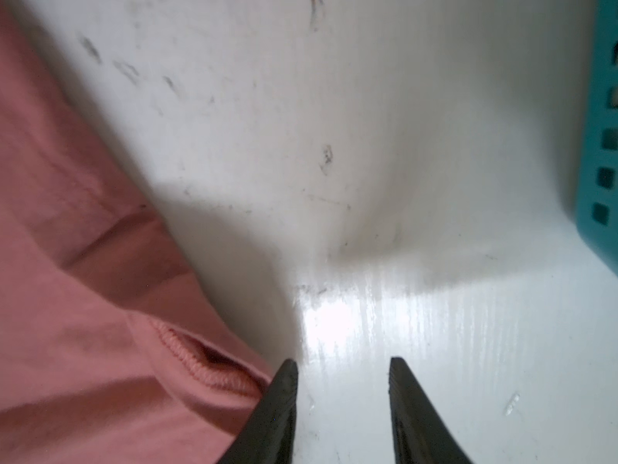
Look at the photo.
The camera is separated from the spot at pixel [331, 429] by 5.5 inches.
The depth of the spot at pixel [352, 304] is 4.6 inches.
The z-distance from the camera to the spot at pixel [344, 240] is 4.3 inches.
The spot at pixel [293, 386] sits 3.5 inches from the camera.
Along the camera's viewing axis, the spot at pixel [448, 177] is 3.7 inches out.
